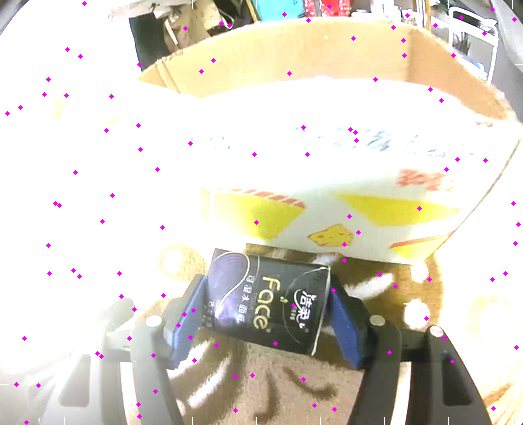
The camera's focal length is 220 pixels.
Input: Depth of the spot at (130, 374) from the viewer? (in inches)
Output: 4.9 inches
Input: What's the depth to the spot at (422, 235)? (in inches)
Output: 3.2 inches
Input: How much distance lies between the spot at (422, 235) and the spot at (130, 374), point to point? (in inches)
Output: 9.4 inches
